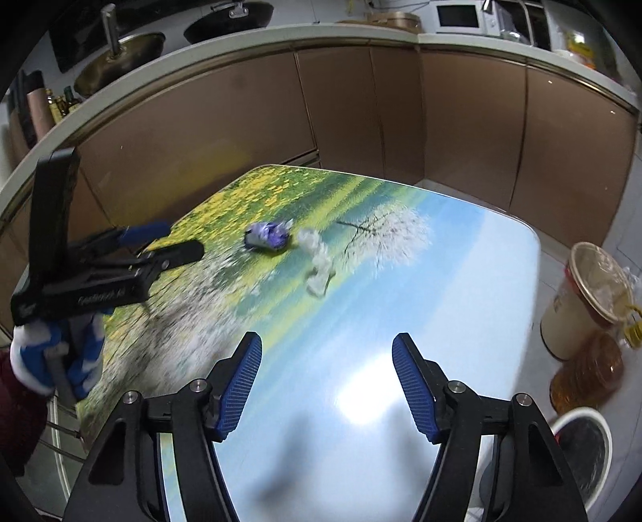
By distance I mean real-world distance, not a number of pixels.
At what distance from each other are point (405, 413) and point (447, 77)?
1.080m

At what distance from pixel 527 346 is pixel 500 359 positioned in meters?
0.034

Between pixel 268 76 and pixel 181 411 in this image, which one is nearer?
pixel 181 411

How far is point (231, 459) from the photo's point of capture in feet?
0.472

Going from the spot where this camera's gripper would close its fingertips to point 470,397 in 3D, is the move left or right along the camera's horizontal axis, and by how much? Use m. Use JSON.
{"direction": "right", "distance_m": 0.048}

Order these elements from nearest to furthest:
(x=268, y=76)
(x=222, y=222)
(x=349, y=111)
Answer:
1. (x=222, y=222)
2. (x=268, y=76)
3. (x=349, y=111)

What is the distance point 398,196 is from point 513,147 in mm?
748

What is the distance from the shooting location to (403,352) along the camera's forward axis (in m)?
0.103

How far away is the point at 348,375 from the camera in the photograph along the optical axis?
182 mm

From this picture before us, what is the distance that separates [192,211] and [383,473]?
533mm

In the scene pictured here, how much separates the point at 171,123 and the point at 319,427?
0.580 meters

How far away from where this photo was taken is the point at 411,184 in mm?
1048

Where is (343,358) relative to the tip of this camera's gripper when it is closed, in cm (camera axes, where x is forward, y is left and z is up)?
(6.4, -1.3, -3.3)

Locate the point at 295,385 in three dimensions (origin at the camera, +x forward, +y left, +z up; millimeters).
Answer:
(184, 25, -90)

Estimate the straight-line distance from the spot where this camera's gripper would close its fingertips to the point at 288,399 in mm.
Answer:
84

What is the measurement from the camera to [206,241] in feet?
1.181

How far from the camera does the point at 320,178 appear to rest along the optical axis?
42.2 centimetres

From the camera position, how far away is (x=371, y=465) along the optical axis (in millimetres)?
131

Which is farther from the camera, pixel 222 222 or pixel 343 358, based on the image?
pixel 222 222

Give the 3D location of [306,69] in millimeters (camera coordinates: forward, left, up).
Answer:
(487, 51, 538)

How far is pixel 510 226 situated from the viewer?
0.253 m

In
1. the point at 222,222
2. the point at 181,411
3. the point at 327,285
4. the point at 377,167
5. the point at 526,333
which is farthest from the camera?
the point at 377,167

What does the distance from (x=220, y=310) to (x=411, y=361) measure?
0.724 ft

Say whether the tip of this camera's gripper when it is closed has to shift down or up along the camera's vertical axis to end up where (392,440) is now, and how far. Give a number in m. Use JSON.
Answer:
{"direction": "down", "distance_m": 0.080}

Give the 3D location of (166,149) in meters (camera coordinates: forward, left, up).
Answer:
(0.400, 0.342, 0.266)

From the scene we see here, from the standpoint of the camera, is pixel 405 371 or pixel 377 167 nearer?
pixel 405 371

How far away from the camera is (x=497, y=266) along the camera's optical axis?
0.721ft
